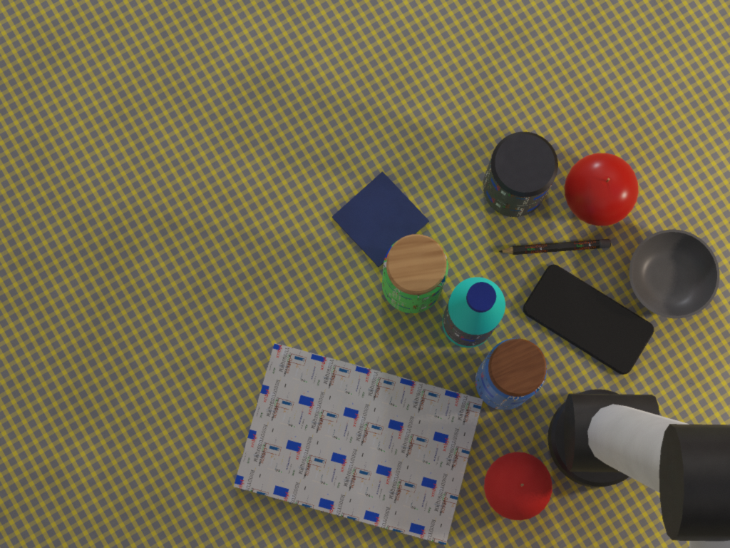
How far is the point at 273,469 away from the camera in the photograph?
160.2cm

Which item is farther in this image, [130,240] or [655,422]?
[130,240]

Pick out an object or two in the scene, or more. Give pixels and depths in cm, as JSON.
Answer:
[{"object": "phone", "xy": [588, 319], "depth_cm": 164.3}, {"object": "jar", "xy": [414, 273], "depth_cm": 152.8}]

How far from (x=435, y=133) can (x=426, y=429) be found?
0.350 meters

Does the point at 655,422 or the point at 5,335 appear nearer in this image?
the point at 655,422

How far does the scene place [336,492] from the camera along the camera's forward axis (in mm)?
1598

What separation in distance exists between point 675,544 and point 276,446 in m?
0.460

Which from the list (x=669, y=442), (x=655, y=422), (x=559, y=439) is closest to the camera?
(x=669, y=442)

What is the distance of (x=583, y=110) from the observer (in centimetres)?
169.6

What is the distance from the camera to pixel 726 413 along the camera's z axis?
1.633m

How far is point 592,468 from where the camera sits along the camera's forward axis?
1.503 m

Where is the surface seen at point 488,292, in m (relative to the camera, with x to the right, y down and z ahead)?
(0.127, 0.019, 1.472)

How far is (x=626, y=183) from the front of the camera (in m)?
1.606

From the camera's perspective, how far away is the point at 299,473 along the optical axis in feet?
5.255

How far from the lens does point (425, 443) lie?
1609 millimetres

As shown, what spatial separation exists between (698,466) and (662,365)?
0.664 m

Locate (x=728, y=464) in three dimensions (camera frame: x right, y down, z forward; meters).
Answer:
(0.251, 0.131, 0.989)

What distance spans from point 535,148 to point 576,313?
204mm
